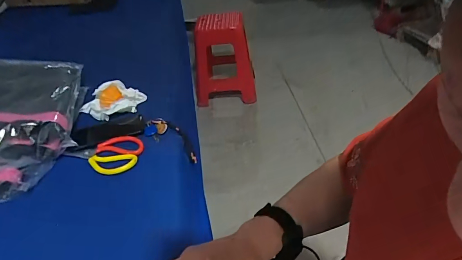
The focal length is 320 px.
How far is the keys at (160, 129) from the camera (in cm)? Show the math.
Opposite edges: (145, 127), (196, 158)
True size ≈ 14.6 cm
Apparent size = √((196 - 145)² + (158 - 127)²) = 60 px
Depth = focal length · true size / apparent size = 320 · 14.6 / 60 = 77.9 cm
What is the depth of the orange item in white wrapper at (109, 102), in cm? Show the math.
Opposite edges: (79, 111), (147, 96)
True size ≈ 18.0 cm
Apparent size = √((147 - 79)² + (111 - 96)²) = 70 px
Depth = focal length · true size / apparent size = 320 · 18.0 / 70 = 82.3 cm
